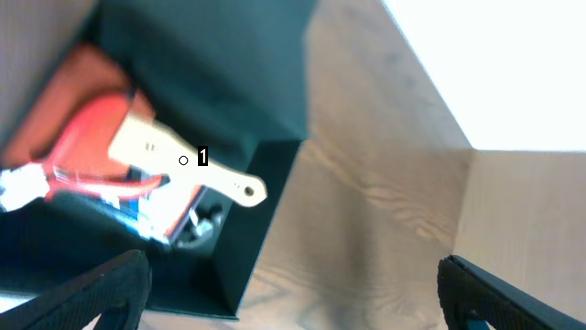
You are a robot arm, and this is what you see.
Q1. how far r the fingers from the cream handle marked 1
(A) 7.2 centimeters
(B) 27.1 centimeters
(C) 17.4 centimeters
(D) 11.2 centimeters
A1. C

